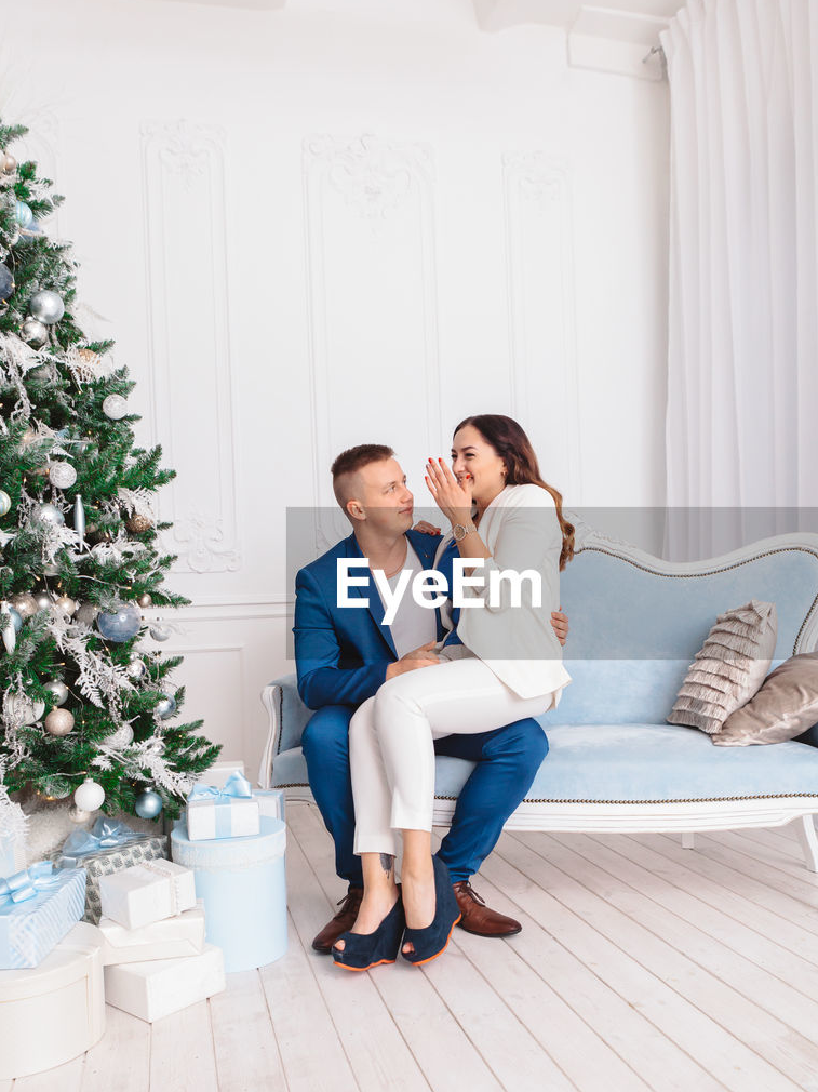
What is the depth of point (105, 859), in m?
2.135
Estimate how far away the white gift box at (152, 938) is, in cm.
191.5
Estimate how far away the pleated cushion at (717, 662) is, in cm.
258.0
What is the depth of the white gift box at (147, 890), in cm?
193.2
